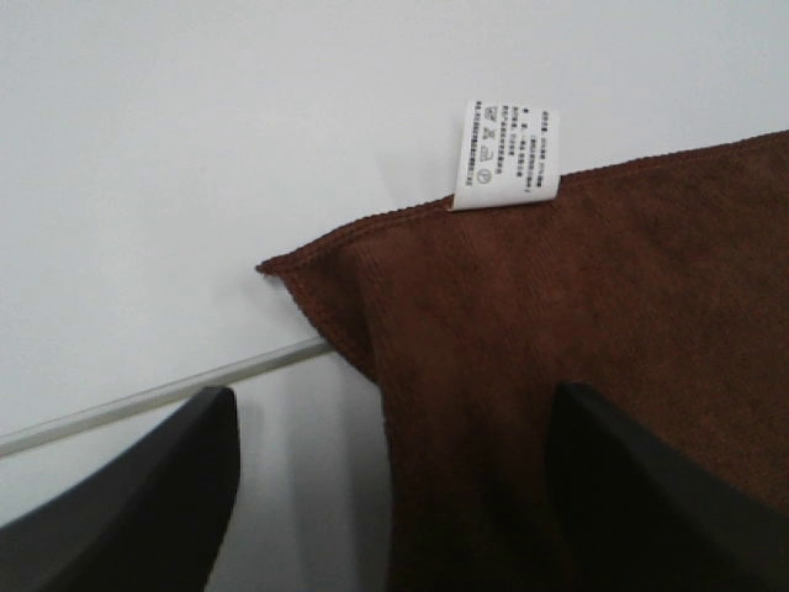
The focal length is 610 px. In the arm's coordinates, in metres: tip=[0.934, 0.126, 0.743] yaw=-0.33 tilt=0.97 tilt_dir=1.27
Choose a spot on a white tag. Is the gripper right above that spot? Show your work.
White tag: at (504, 156)
Where the gripper would land: (392, 447)
Error right in the picture: about 0.030 m
Error up in the picture: about 0.074 m
Picture right, in the arm's axes = (cos(yaw), sin(yaw)) = (cos(-0.33), sin(-0.33)) = (0.946, -0.324)
Picture up, in the arm's axes = (-sin(yaw), cos(yaw)) = (0.324, 0.946)
Move = error right * picture right + error up * picture up = 0.030 * (0.946, -0.324) + 0.074 * (0.324, 0.946) = (0.052, 0.060) m
Target = tip + move = (0.934, 0.126) + (0.052, 0.060) = (0.986, 0.186) m
Length of the move = sqrt(0.052^2 + 0.060^2) = 0.079 m
Lined up (within 0.02 m)? 0.079 >= 0.02, so no
